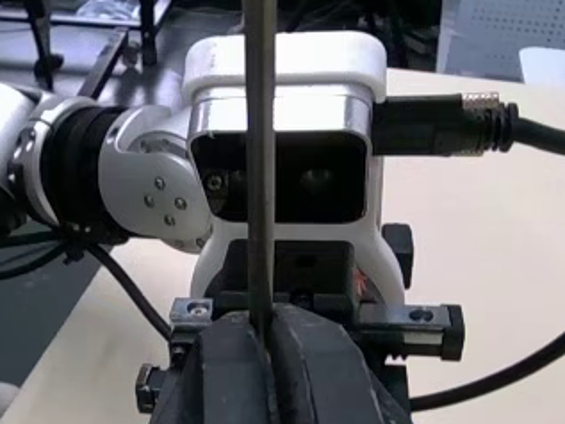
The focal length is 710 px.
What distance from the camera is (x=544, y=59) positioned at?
1194 mm

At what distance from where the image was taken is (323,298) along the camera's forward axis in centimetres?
18.0

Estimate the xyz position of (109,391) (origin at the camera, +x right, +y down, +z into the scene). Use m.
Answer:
(-0.088, 0.092, 0.347)

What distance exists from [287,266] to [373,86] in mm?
51

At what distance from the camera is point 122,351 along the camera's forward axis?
36.5 cm

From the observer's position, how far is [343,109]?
16.2cm

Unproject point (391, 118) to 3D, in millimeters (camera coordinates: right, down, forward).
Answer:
(25, -22, 173)

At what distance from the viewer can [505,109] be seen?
172 mm

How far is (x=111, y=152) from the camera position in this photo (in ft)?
1.027

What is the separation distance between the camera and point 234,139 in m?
0.161

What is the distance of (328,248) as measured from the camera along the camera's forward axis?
0.188 meters

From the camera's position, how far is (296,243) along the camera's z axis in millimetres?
189

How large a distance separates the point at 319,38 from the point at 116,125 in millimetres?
171

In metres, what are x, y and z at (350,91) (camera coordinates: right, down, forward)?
(0.015, -0.027, 0.165)
